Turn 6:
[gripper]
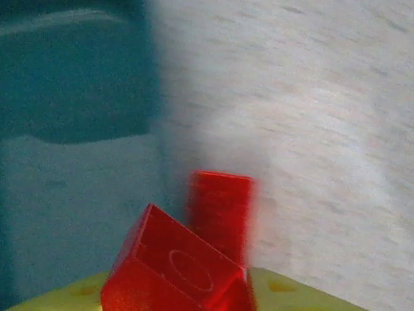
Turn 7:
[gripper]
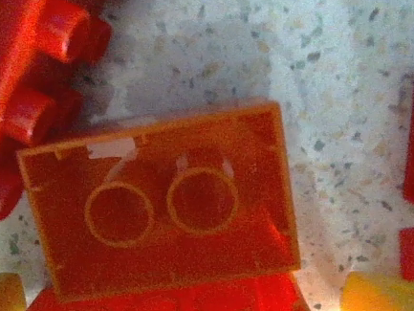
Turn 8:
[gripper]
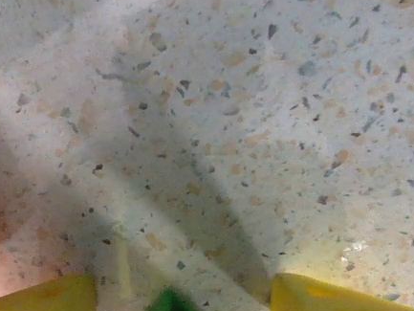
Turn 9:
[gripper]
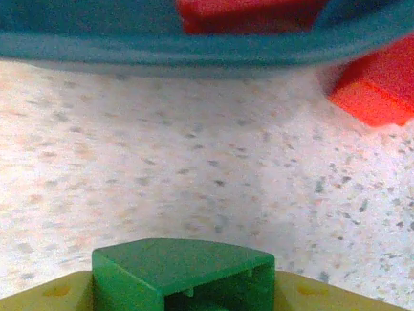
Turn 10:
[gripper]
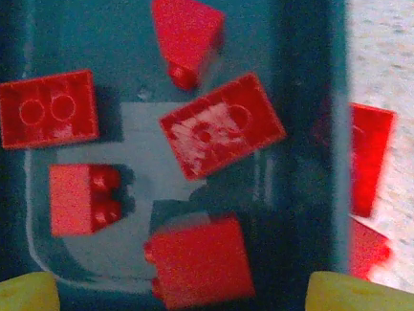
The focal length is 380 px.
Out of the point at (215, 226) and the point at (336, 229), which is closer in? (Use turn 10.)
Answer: point at (336, 229)
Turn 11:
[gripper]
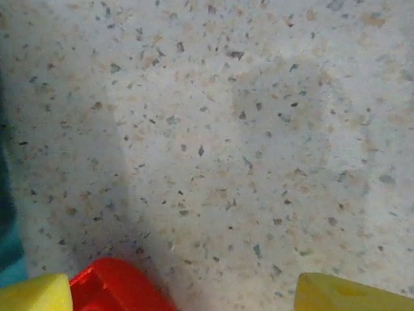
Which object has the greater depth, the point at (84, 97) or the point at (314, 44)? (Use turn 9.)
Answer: point at (84, 97)
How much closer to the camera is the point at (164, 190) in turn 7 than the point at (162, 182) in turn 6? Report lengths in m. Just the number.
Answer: 0.142
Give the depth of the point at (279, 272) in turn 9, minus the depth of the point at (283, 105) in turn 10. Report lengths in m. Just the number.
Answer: -0.088
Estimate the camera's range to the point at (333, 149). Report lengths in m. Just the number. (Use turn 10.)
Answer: 0.125
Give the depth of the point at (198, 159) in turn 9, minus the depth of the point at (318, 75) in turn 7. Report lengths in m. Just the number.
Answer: 0.050
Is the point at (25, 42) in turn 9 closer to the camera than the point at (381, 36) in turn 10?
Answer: yes
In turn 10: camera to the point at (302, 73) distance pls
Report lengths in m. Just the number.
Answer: 0.154
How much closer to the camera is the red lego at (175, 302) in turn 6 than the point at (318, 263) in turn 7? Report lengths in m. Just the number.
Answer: 0.025
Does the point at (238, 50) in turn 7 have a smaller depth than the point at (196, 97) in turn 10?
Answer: yes
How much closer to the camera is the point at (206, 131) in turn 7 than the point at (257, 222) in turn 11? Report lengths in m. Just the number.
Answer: 0.038
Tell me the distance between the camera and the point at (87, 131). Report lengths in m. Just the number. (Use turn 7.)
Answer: 0.074
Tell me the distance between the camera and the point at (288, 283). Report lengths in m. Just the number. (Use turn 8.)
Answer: 0.083
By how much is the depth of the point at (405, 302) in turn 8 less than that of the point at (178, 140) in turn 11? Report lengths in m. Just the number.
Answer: 0.027
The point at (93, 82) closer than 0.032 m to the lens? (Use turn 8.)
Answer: no
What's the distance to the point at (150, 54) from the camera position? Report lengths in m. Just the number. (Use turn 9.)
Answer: 0.072
